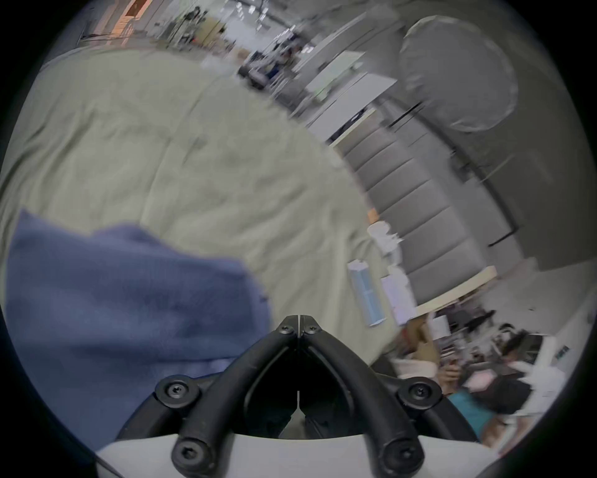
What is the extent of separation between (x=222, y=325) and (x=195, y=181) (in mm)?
171

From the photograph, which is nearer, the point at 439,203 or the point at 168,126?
the point at 168,126

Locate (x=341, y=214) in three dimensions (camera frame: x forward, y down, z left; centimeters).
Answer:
(47.6, -6.8, -11.7)

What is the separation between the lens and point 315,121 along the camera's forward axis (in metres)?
3.004

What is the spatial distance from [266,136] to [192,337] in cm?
47.2

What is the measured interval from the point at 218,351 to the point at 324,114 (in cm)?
370.7

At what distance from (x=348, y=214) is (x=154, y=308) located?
20.16 inches

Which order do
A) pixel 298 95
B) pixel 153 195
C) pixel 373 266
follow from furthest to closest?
pixel 298 95
pixel 373 266
pixel 153 195

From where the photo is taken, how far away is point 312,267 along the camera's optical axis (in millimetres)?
275

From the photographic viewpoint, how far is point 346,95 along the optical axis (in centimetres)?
246.0

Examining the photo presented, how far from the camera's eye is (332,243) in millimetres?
356

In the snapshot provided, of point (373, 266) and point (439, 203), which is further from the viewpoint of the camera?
point (439, 203)

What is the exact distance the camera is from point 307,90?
117.75 inches

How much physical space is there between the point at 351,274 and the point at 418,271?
0.512 meters

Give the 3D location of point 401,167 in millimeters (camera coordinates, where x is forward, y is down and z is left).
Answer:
(760, -369, -526)

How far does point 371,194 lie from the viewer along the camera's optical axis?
34.38 inches

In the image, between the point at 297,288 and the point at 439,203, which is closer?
the point at 297,288

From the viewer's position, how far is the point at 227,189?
0.741 feet

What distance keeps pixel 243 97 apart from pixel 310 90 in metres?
3.817

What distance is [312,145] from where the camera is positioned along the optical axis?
70.3 centimetres

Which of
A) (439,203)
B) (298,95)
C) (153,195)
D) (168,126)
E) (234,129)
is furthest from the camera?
(298,95)

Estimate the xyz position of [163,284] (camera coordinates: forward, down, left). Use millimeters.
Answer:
(113, 36, 109)

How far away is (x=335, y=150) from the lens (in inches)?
42.85
